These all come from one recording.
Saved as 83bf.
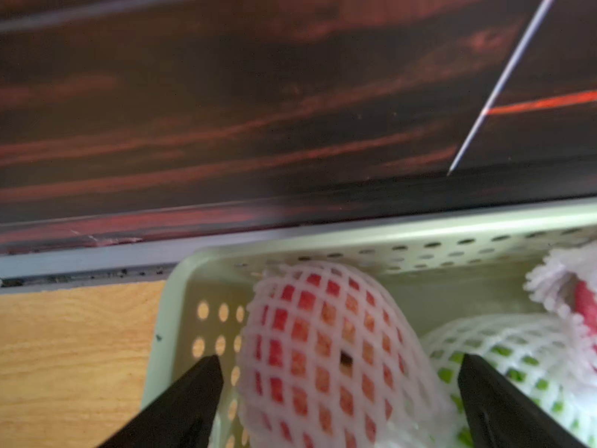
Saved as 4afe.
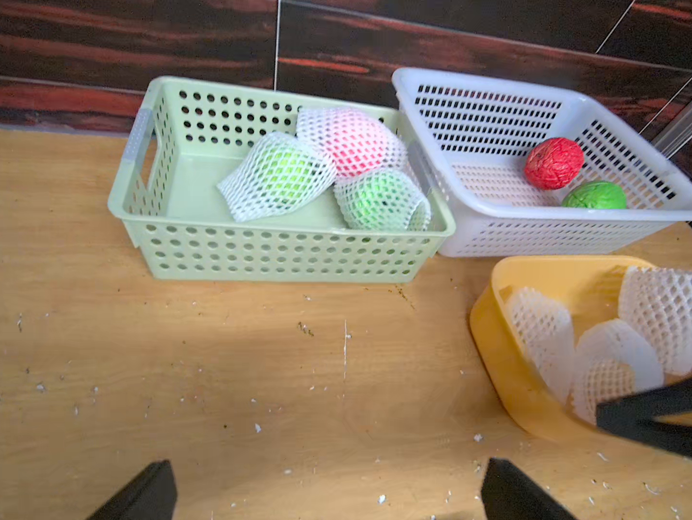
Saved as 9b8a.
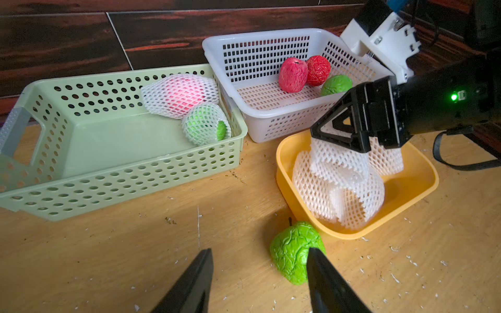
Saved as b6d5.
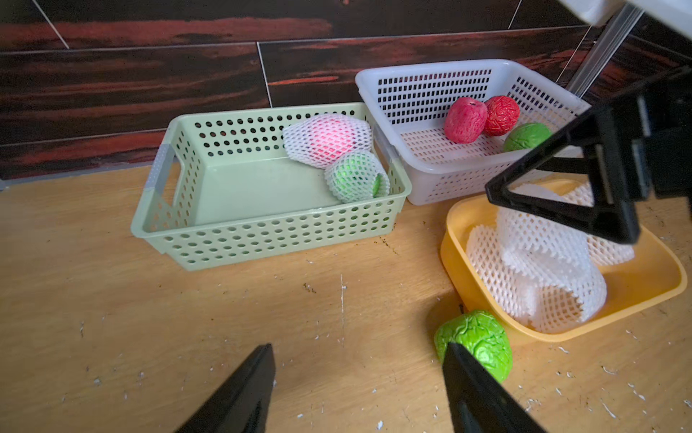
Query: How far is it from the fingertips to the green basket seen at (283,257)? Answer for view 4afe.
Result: 8.7 inches
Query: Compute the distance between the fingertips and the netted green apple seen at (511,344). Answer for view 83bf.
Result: 3.0 inches
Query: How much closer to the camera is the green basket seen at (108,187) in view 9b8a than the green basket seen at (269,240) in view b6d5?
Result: 2.3 inches
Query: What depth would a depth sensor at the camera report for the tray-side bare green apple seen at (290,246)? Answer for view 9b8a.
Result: 7.6 inches
